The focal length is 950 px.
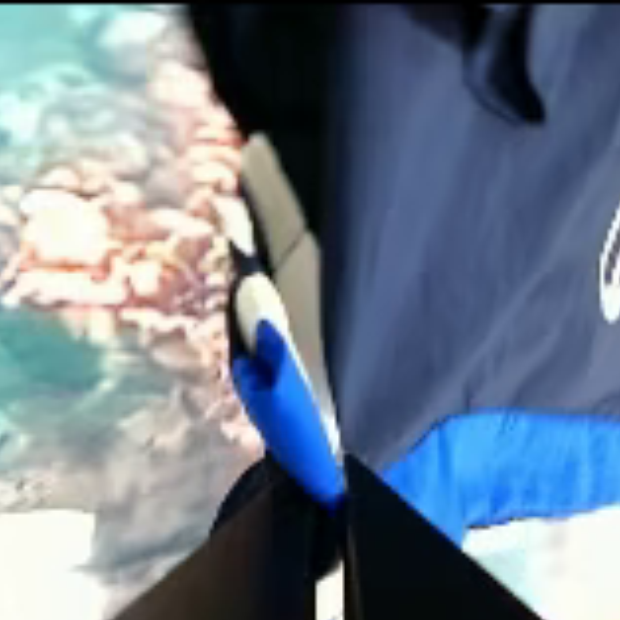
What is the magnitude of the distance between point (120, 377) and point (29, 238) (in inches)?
1.47

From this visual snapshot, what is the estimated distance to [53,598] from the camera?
0.209m

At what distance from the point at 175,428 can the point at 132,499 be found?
0.019 meters

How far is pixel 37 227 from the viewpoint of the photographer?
0.571 ft

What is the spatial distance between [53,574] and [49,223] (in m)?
0.081

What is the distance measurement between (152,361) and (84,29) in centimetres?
6.9

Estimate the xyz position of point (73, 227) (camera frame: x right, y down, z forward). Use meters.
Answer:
(-0.044, -0.016, 0.178)

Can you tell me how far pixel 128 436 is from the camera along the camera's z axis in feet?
0.669

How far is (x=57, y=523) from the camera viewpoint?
20.1cm

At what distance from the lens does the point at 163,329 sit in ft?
0.654

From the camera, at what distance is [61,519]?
0.662 feet

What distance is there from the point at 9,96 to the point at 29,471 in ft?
0.249

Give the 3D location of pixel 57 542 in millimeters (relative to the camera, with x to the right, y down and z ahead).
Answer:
(-55, 51, 203)

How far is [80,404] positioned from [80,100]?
0.062m

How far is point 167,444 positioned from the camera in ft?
0.694

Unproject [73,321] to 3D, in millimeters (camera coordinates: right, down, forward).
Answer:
(-46, 2, 186)

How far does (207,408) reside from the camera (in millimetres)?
214

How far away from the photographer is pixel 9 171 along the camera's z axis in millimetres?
167
